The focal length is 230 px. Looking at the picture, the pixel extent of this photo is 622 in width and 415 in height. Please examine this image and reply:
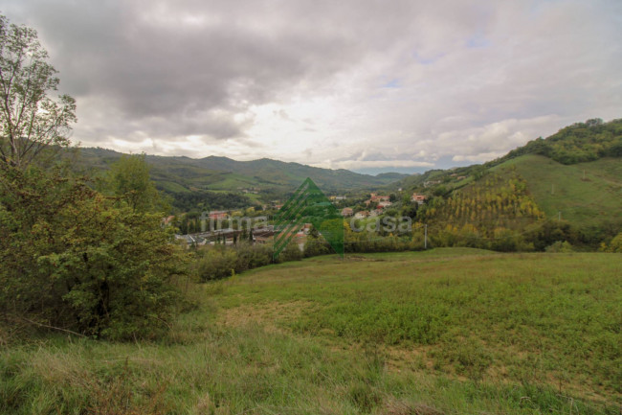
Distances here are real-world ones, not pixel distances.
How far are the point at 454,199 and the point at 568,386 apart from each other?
66.7 meters

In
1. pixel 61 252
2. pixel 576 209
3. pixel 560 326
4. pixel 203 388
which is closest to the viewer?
pixel 203 388

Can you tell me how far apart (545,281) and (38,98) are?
79.1 feet

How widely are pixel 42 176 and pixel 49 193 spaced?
1.36ft

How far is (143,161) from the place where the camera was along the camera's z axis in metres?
15.9

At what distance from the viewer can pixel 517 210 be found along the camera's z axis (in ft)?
171

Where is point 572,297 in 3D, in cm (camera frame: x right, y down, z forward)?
(902, 310, 784)

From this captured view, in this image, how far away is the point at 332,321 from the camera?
7.70 meters

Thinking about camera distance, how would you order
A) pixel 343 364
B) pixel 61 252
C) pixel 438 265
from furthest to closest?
pixel 438 265, pixel 61 252, pixel 343 364

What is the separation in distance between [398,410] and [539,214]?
66.8 metres

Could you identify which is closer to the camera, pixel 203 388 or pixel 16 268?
pixel 203 388

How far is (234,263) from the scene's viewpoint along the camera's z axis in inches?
1249

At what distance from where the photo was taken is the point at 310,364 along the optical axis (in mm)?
4219

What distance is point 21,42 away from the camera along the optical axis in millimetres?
9703

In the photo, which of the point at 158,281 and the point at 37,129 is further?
the point at 37,129

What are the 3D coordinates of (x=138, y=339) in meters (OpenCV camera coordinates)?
(-4.17, 3.19, 5.49)

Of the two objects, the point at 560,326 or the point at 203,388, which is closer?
the point at 203,388

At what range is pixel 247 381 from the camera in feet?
10.8

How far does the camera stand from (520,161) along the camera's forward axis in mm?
73500

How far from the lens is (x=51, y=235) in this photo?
504 centimetres

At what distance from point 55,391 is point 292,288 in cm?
1258

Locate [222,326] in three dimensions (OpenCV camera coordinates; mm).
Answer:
(-2956, 3963, 7598)

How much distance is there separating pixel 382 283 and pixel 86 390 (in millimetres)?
12998
